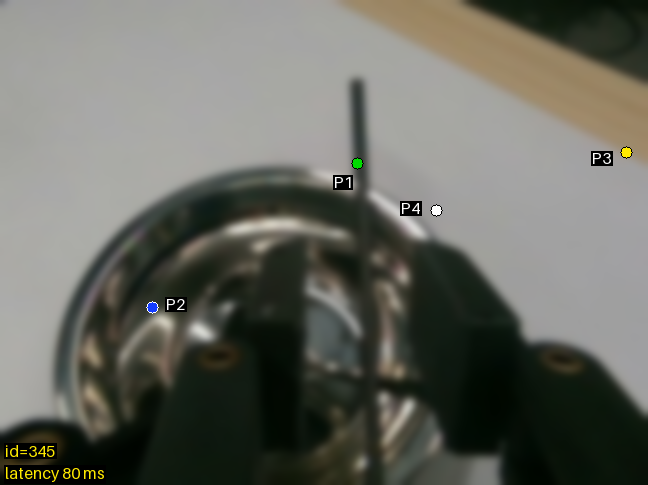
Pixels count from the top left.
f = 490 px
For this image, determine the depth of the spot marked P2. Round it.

8 inches

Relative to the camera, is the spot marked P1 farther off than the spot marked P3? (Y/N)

N

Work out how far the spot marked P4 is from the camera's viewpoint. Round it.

10 inches

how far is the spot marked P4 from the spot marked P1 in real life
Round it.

3 inches

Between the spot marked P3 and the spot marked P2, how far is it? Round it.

11 inches

